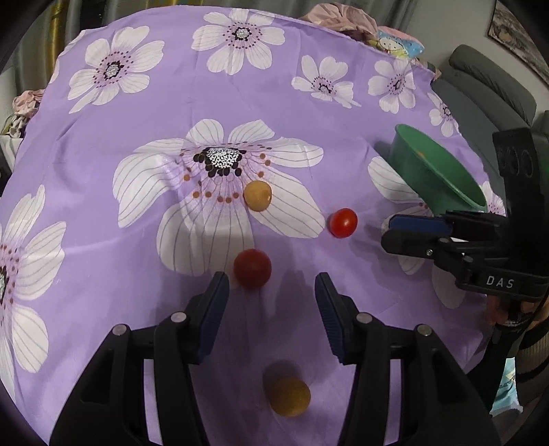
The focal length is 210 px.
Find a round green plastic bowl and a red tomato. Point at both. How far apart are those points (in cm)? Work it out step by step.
Round green plastic bowl: at (428, 167), depth ≈ 20.5 cm
Red tomato: at (343, 222), depth ≈ 18.5 cm
Gap across the image ≈ 14.5 cm
Depth gap = 20.5 - 18.5 = 2.0 cm
Straight-line distance = √(gap across the image² + depth gap²) = √(14.5² + 2.0²) = 14.6 cm
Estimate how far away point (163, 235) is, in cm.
12.6
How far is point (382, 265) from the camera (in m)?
0.189
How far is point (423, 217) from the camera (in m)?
0.150
